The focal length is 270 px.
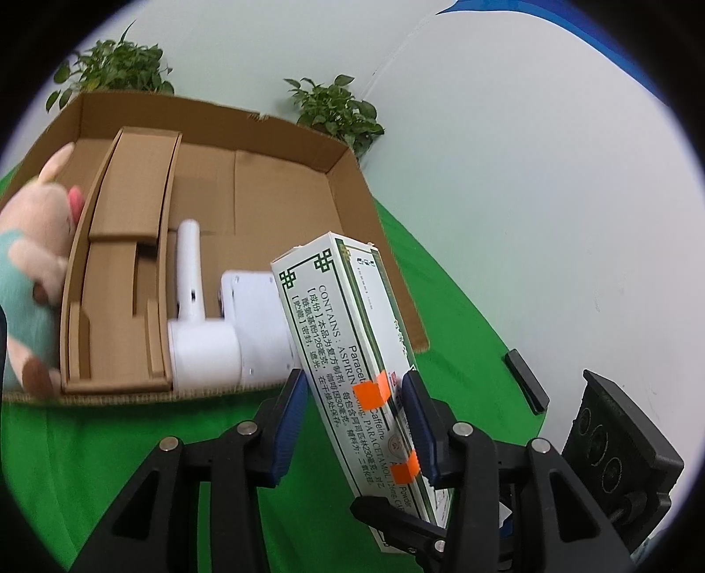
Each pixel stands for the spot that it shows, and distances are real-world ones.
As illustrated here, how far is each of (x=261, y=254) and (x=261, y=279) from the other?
0.056 m

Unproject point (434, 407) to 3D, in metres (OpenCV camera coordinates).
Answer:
(0.030, 0.038, 0.092)

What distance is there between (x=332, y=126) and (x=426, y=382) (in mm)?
970

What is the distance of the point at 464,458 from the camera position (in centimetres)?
6.6

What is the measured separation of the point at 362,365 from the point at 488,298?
67.2cm

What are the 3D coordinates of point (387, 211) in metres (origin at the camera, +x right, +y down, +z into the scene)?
(0.120, -0.328, 0.915)

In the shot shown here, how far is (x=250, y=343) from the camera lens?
0.221 meters

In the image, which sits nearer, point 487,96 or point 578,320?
point 578,320

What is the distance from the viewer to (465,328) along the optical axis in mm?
558

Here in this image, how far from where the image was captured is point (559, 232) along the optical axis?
505 millimetres

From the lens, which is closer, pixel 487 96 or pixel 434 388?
pixel 434 388

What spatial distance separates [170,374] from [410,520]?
159 millimetres

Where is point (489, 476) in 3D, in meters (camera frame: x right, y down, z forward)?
(0.036, 0.045, 0.054)

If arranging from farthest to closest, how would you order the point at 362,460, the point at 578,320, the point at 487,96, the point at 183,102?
the point at 487,96, the point at 578,320, the point at 183,102, the point at 362,460

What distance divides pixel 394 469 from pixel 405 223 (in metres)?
0.879

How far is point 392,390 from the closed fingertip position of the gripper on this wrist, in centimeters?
2.6

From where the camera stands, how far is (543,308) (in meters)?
0.549

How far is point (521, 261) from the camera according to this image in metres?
0.594

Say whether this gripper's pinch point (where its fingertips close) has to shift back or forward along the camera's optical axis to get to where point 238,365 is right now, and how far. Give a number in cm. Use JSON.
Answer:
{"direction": "forward", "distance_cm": 5.4}

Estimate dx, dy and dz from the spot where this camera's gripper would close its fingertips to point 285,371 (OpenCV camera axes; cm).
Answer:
(-6.0, 2.4, 10.0)

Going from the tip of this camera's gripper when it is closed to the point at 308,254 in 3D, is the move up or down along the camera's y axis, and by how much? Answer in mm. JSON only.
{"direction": "up", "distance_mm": 56}

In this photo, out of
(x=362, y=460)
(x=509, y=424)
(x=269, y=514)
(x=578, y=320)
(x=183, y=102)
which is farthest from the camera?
(x=578, y=320)

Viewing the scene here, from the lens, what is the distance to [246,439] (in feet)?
0.233

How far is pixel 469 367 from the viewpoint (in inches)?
17.79

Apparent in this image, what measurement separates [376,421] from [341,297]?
0.175ft

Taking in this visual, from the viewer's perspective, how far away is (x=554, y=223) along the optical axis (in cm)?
51.4
